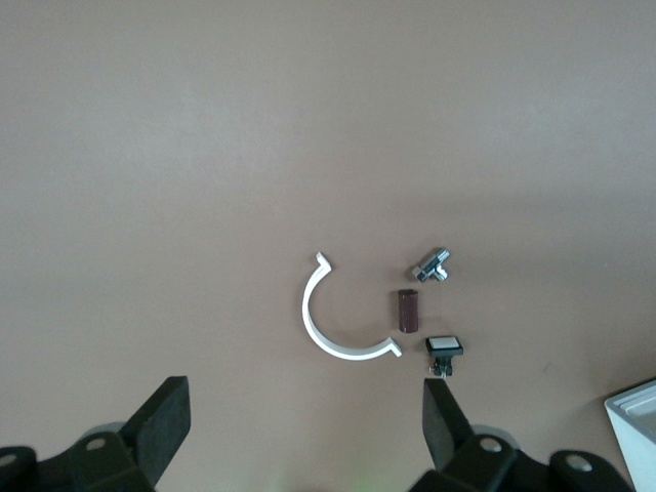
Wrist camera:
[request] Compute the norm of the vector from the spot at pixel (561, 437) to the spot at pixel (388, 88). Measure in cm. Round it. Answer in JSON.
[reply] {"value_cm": 63}
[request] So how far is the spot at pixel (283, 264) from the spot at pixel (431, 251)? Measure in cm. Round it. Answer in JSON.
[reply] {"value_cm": 22}
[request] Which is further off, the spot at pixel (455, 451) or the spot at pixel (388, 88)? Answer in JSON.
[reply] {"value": "spot at pixel (388, 88)"}
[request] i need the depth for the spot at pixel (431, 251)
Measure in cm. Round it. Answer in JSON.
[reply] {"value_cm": 60}
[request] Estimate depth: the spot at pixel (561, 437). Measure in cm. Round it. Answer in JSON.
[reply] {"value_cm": 66}
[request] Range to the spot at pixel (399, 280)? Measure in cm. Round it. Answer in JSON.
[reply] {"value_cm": 60}
